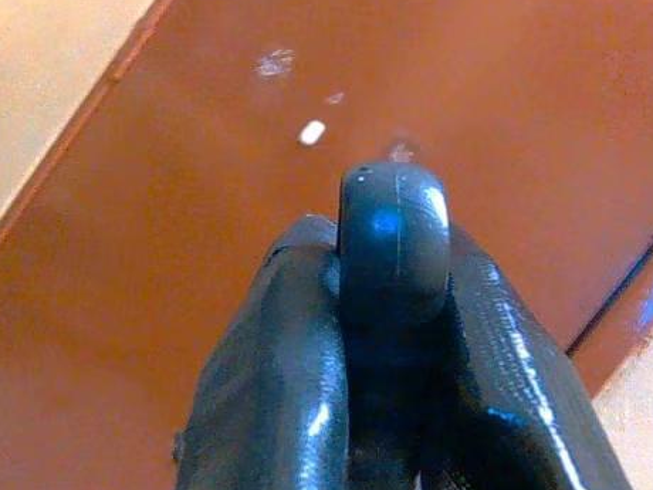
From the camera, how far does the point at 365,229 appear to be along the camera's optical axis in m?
0.067

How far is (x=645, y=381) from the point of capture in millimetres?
559

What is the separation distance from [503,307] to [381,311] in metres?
0.014

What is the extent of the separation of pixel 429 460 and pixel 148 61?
0.916 metres

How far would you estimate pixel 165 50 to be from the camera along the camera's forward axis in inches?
34.39

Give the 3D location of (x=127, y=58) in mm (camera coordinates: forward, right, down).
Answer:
(886, -314, -293)

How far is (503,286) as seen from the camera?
71mm

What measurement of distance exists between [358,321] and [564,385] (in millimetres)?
23

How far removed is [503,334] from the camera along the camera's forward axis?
0.064m

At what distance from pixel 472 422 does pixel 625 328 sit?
60.4cm

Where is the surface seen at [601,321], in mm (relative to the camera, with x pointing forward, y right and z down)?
(598, 284, 79)

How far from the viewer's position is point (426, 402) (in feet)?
0.234

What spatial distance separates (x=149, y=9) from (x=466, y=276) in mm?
936

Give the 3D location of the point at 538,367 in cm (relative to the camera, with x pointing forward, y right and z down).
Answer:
(6.2, 2.3, 1.3)

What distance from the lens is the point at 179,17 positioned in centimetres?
86.7

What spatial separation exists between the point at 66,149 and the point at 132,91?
0.145m

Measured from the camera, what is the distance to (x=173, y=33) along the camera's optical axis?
0.870 metres

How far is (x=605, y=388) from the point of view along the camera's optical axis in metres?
0.577
